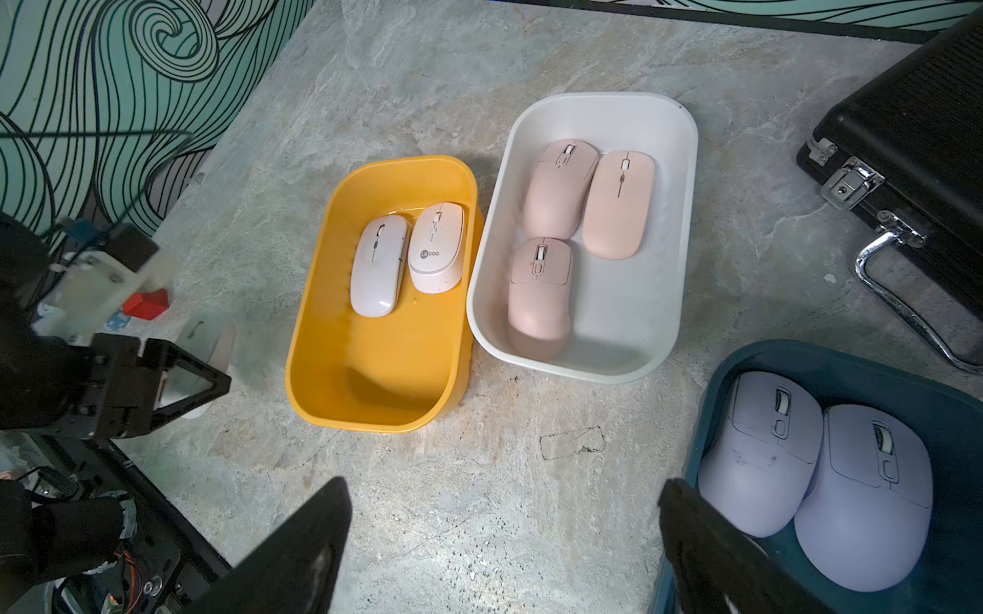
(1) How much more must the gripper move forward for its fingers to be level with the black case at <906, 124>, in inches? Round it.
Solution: approx. 9 inches
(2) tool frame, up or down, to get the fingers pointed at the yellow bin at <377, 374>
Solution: down
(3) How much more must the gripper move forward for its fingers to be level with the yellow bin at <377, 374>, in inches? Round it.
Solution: approx. 9 inches
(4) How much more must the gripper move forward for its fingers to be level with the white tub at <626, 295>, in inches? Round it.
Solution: approx. 9 inches
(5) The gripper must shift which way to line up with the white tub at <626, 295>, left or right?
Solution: right
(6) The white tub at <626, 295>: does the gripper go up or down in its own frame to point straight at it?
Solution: down
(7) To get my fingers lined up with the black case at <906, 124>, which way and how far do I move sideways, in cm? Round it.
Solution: right 30 centimetres
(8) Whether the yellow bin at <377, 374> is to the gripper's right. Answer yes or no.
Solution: no
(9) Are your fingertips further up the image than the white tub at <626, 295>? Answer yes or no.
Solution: no
